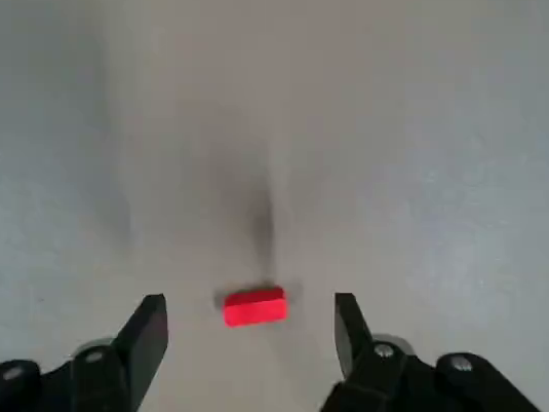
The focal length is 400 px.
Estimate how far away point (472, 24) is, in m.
0.181
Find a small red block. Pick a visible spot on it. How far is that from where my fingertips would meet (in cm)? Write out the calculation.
Where the fingertips would meet: at (253, 306), depth ≈ 15.6 cm
Small red block: at (264, 304), depth ≈ 19.8 cm
Ahead = object depth - fingertip depth = 19.8 - 15.6 = 4.2 cm
Right of the fingertips ≈ 0.3 cm
Down from the fingertips ≈ 1.4 cm
Total distance = sqrt(ahead^2 + right^2 + down^2) = sqrt(4.2^2 + 0.3^2 + 1.4^2) = 4.4 cm
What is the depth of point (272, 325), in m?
0.208
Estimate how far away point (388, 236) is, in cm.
19.8
